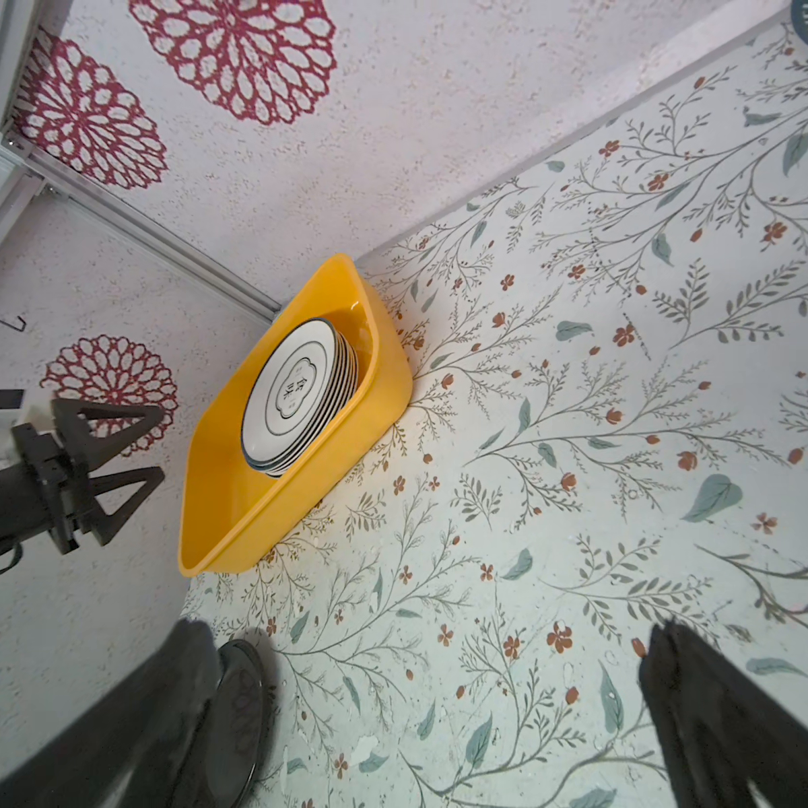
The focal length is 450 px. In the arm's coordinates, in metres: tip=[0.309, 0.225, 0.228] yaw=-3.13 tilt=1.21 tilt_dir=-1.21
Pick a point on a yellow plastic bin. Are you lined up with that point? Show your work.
Yellow plastic bin: pixel (240, 528)
Going straight down, the gripper lands at: (719, 691)
Gap right in the image ≈ -0.375 m
Gap up in the image ≈ 0.144 m
Image right, in the arm's axes = (cos(yaw), sin(yaw)) = (cos(-3.13), sin(-3.13)) = (-1.000, -0.012)
Image up, in the arm's axes = (-sin(yaw), cos(yaw)) = (0.012, -1.000)
Move = gap right · image right + gap up · image up = -0.375 · (-1.000, -0.012) + 0.144 · (0.012, -1.000) = (0.377, -0.139) m
New position = tip + move = (0.309, 0.225) + (0.377, -0.139) = (0.686, 0.086) m
Length of the move = √(0.377² + (-0.139)²) = 0.402 m
Lined up (within 0.02 m)? 0.402 ≥ 0.02, so no
